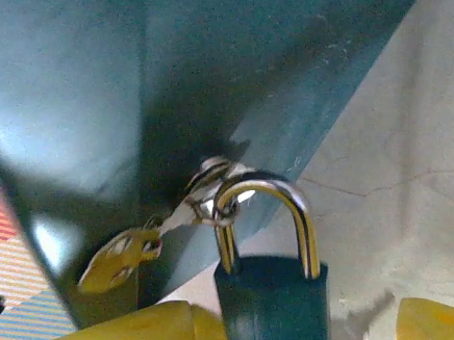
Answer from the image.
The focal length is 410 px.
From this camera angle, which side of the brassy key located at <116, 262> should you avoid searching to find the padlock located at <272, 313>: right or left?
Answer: Left
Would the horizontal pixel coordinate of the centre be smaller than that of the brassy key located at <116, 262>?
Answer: No
